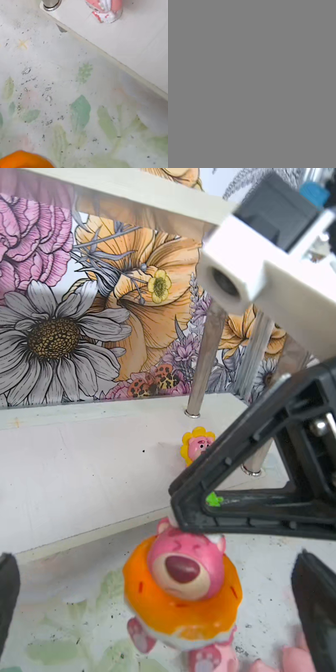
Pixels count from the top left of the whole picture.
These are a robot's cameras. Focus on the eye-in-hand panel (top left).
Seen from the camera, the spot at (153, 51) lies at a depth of 26.3 centimeters.
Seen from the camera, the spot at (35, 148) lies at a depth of 32.2 centimeters.
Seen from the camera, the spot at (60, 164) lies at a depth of 30.7 centimeters.
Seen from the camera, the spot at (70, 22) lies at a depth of 30.3 centimeters.
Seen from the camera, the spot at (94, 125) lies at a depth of 31.5 centimeters.
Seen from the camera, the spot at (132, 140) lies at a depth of 30.0 centimeters.
